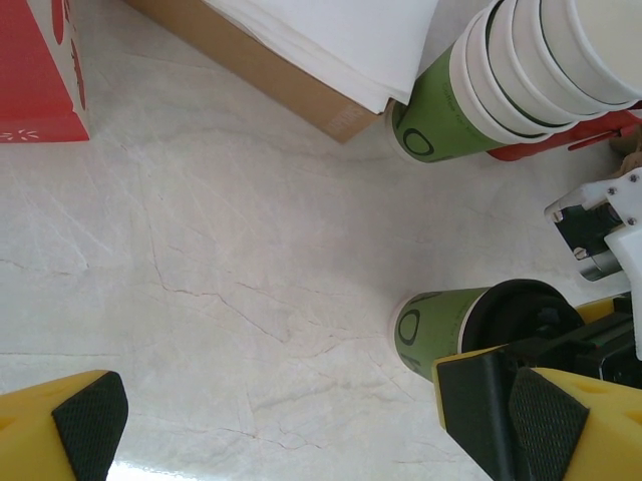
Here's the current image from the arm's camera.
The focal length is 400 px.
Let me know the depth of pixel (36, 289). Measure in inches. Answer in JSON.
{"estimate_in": 9.2}
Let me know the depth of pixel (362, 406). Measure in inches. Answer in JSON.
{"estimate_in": 12.0}
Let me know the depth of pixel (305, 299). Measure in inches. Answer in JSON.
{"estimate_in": 11.6}
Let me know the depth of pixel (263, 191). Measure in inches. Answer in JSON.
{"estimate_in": 11.5}
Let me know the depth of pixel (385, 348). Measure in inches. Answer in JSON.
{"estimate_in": 12.5}
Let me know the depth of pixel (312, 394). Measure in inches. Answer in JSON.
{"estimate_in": 11.5}
